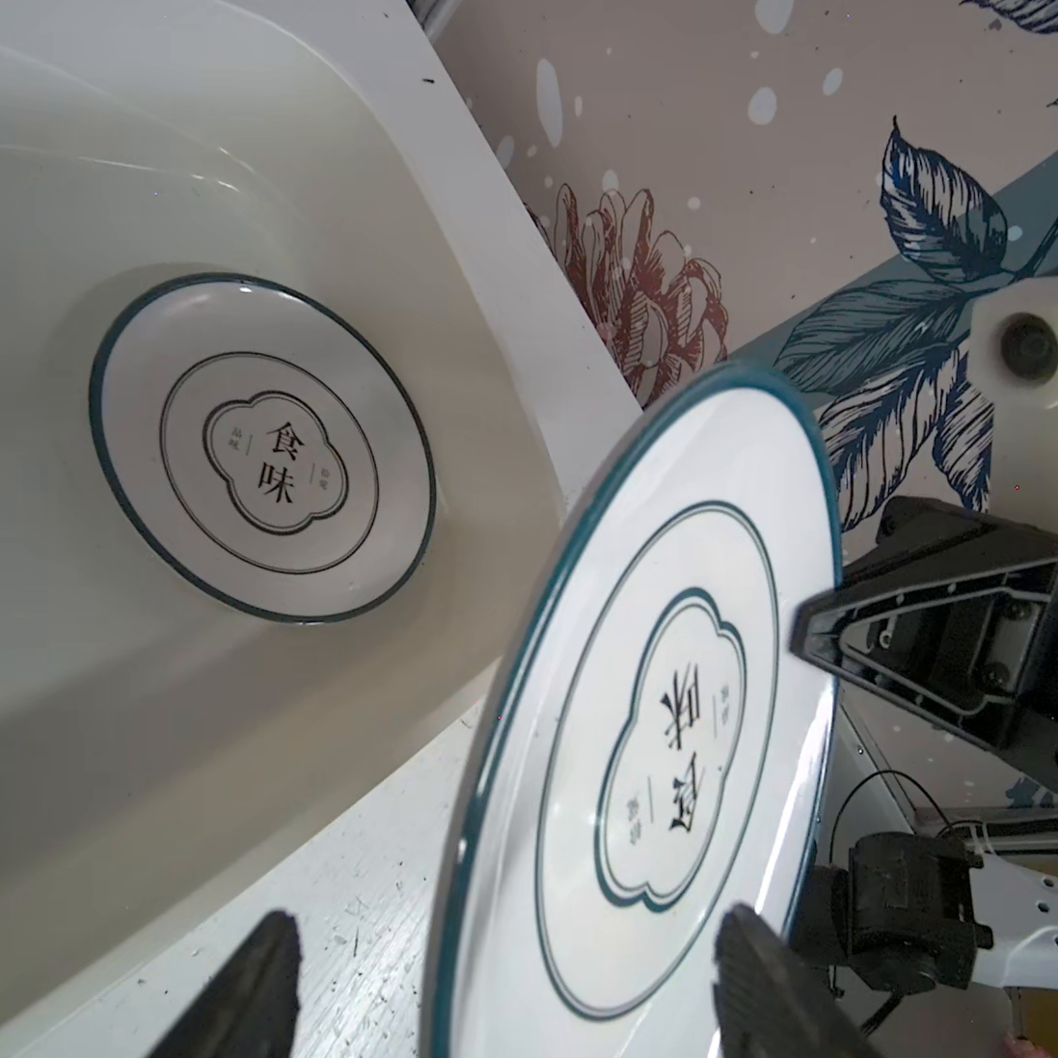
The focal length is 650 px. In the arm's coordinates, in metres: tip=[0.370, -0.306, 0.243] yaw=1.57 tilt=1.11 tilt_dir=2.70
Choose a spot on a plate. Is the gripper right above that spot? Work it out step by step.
Plate: at (256, 423)
Where the gripper would land: (495, 942)
Offset right in the picture: about 0.012 m, after correcting for the viewing angle (in raw pixels, the point is left of the landing spot)
Offset up in the picture: about 0.223 m
Picture right, in the arm's axes = (cos(yaw), sin(yaw)) = (cos(1.57), sin(1.57)) = (0.001, 1.000)
Picture up, in the arm's axes = (-sin(yaw), cos(yaw)) = (-1.000, 0.001)
Move = offset right * picture right + offset up * picture up = 0.012 * (0.001, 1.000) + 0.223 * (-1.000, 0.001) = (-0.223, 0.012) m
New position = tip + move = (0.370, -0.306) + (-0.223, 0.012) = (0.147, -0.294) m
Length of the move = sqrt((-0.223)^2 + 0.012^2) = 0.223 m
Lined up (within 0.02 m)? 0.223 >= 0.02, so no
